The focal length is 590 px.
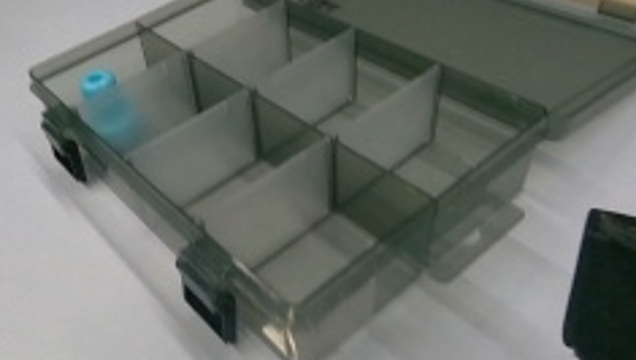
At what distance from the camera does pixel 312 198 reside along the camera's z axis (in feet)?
0.772

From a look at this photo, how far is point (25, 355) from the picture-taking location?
205mm

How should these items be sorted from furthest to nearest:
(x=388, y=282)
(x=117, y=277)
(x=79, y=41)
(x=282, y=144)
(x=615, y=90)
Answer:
(x=79, y=41), (x=615, y=90), (x=282, y=144), (x=117, y=277), (x=388, y=282)

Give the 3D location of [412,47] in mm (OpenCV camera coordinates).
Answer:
(49, -71, 327)

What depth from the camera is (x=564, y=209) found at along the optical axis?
0.249 m

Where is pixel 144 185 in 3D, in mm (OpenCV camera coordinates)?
(-64, 2, 209)

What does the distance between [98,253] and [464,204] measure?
0.147m

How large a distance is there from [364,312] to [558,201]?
3.87 inches

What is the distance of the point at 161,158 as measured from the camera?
232 millimetres

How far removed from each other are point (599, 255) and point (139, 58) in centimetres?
27.6

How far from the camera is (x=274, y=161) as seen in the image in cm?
26.8

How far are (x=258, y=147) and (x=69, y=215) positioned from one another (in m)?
0.093

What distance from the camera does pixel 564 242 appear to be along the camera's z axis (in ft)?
0.777

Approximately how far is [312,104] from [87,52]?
11.9 cm

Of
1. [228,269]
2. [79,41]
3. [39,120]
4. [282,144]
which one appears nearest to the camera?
[228,269]

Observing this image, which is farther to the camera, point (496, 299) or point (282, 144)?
point (282, 144)

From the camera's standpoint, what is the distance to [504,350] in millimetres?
205

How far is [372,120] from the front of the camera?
9.39 inches

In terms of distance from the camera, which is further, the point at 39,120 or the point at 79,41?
the point at 79,41

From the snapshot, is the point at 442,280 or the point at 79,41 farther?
the point at 79,41

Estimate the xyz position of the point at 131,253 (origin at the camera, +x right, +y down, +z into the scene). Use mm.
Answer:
(-79, 31, 239)

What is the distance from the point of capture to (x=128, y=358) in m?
0.204

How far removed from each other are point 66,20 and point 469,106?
0.290 meters
